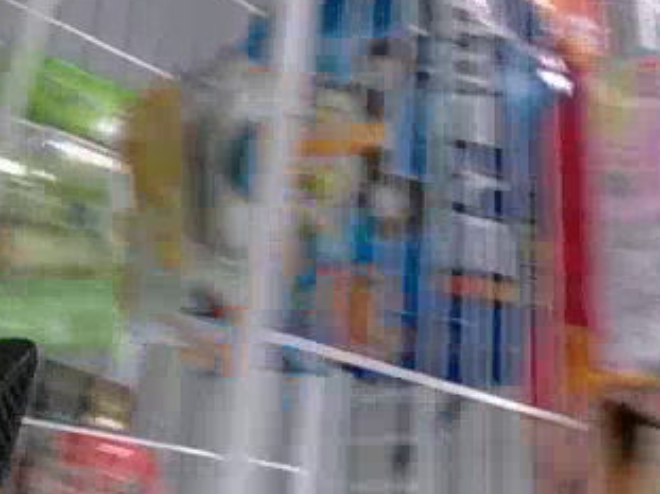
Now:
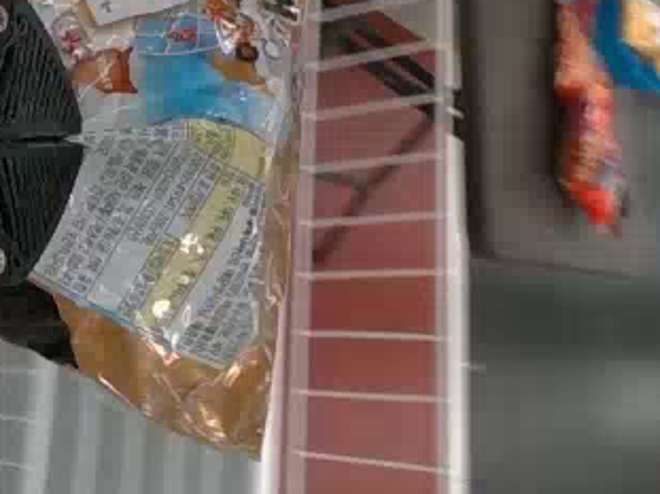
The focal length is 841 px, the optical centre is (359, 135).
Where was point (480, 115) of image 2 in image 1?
out of view
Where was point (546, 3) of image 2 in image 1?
out of view
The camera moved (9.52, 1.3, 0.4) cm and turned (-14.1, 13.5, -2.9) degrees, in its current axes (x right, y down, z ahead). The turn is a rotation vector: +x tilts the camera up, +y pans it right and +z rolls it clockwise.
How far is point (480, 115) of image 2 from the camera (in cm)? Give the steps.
Match in image 1: out of view, so can't triangulate
Estimated depth ≈ 112.8 cm
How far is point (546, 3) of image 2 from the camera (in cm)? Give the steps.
Match in image 1: out of view, so can't triangulate
Estimated depth ≈ 135.7 cm
